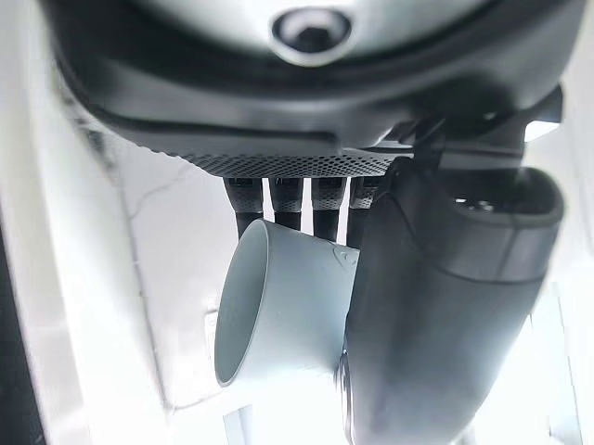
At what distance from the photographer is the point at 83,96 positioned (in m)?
0.051

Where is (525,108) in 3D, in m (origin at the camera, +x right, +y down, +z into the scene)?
(0.039, -0.023, 0.051)

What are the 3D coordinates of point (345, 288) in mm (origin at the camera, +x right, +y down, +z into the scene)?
(13, 20, 105)

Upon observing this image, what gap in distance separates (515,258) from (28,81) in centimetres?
47.9

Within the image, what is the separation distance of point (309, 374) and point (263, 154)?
0.257 ft

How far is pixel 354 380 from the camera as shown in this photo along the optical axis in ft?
0.279

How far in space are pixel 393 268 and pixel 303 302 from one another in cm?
4.5

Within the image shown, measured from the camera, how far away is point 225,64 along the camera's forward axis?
4.8 centimetres

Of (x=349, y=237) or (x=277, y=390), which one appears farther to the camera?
(x=349, y=237)

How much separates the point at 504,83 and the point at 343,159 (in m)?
0.044

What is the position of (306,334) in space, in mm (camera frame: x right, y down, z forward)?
(-2, 35, 99)

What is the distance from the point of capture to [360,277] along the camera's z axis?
0.255 feet

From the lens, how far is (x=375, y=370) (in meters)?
0.076

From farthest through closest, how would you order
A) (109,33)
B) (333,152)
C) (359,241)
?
(359,241)
(333,152)
(109,33)

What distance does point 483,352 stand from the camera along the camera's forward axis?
62 mm

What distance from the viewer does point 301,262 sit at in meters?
0.105

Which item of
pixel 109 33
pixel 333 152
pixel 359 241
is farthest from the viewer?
pixel 359 241

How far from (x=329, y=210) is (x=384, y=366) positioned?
97 millimetres

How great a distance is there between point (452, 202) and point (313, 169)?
0.055 metres

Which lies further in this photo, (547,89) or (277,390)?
(277,390)

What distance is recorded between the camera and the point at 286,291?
0.323 ft

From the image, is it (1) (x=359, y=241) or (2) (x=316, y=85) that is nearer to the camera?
(2) (x=316, y=85)

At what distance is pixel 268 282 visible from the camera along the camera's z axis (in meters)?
0.097
